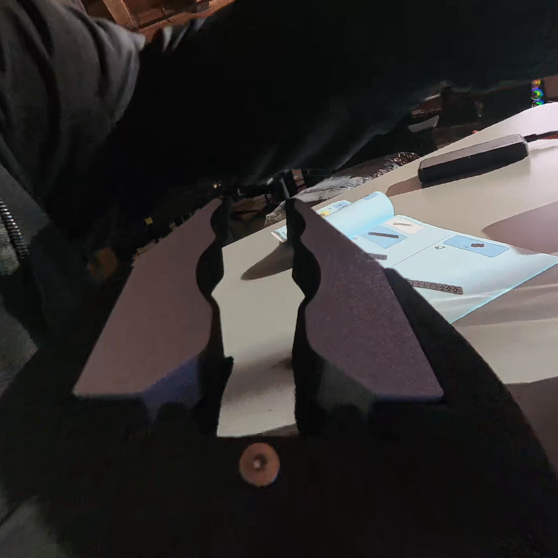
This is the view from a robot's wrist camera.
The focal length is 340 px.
Q1. How much is the distance from the surface at (411, 281) to the surface at (253, 90), in millimeters?
A1. 203 mm

Q2. Next: the surface at (253, 90) or the surface at (449, 174), which is closer to the camera?
A2. the surface at (253, 90)

Q3. Looking at this photo, what's the depth of the surface at (411, 281), in millimeters?
A3. 297 mm

